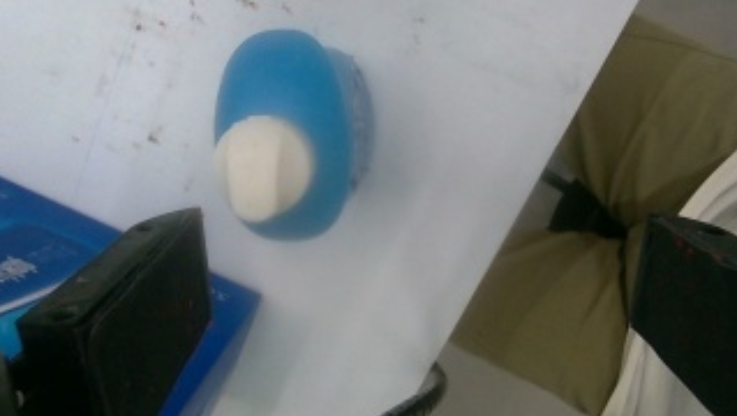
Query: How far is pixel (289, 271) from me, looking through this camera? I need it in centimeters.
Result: Around 36.9cm.
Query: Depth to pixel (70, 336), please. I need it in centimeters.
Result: It's about 6.1cm away.
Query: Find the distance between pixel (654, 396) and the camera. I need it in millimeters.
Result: Maybe 429mm.
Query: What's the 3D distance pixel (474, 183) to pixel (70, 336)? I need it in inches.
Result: Just about 12.2in.
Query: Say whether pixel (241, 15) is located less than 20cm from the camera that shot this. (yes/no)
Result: no
